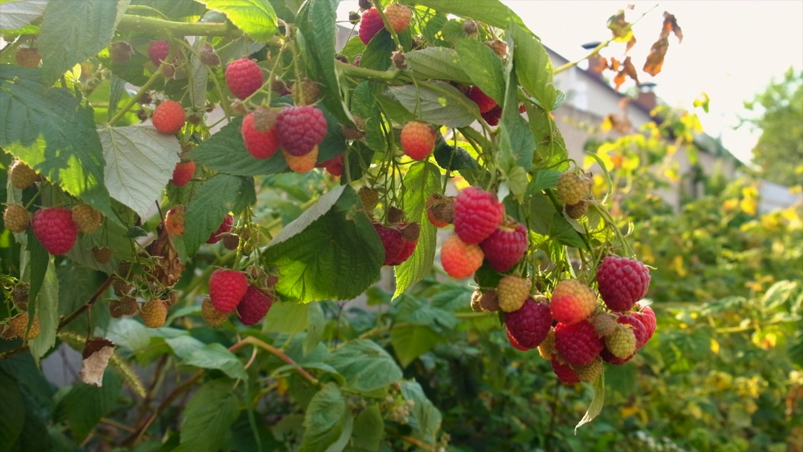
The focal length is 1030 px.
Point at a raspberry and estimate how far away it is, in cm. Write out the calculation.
Location: (476, 215)
Endpoints: (472, 243), (481, 188)
Size in pixels = sqrt((481 - 472)^2 + (243 - 188)^2) = 56 px
True size: about 2.1 cm
Distance from the camera = focal length * true size / size in pixels = 1030 * 2.1 / 56 = 38.6 cm
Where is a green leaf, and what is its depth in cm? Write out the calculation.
Location: (416, 213)
Endpoints: (413, 284), (426, 162)
Size in pixels = sqrt((426 - 413)^2 + (284 - 162)^2) = 123 px
True size: about 6.0 cm
Distance from the camera = focal length * true size / size in pixels = 1030 * 6.0 / 123 = 50.2 cm
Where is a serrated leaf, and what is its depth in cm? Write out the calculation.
Location: (327, 251)
Endpoints: (280, 296), (364, 214)
Size in pixels = sqrt((364 - 280)^2 + (296 - 214)^2) = 117 px
True size: about 5.1 cm
Distance from the camera = focal length * true size / size in pixels = 1030 * 5.1 / 117 = 44.9 cm
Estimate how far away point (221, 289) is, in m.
0.459
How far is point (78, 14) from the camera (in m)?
0.414
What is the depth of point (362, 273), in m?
0.447
